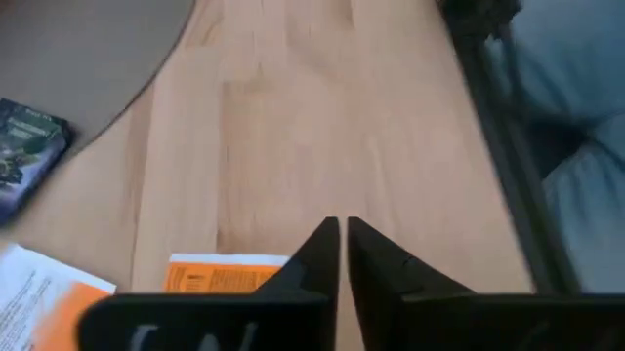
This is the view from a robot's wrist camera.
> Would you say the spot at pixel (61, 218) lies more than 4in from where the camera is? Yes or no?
Yes
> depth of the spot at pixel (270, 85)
Around 203mm
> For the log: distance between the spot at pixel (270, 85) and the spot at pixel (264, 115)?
Around 23mm
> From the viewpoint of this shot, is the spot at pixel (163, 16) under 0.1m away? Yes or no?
No
